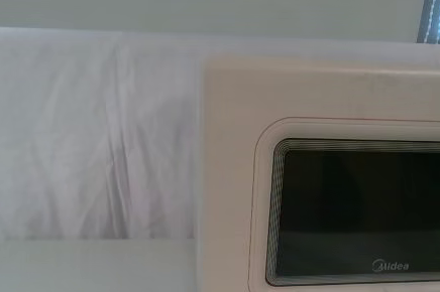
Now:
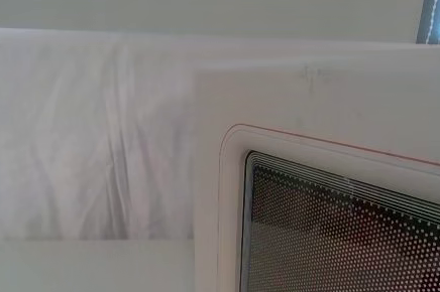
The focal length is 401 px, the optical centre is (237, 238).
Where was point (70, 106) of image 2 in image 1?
[70, 105]
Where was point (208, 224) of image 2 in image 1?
[210, 223]
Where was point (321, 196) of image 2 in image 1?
moved
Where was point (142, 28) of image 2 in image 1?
[142, 27]
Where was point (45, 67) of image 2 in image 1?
[46, 66]
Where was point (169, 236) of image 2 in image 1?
[169, 235]
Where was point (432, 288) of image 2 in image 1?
moved
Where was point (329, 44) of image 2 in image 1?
[330, 43]
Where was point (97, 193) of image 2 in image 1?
[97, 193]
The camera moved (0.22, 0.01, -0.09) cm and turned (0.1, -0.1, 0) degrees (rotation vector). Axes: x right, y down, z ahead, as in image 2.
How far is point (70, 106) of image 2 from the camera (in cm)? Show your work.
Match in image 1: (70, 105)
Lens distortion: small
Without the rotation = (70, 105) rotated by (-0.1, 0.1, 0) degrees = (71, 106)
Disparity in x = 71 - 70 = 1 px, too small to triangulate
Depth by eye: about 61.0 cm
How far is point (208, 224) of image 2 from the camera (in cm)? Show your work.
Match in image 1: (210, 223)
Lens distortion: small
Without the rotation = (210, 223) rotated by (-0.1, 0.1, 0) degrees = (211, 224)
Disparity in x = 211 - 208 = 3 px, too small to triangulate
Depth by eye: about 31.1 cm
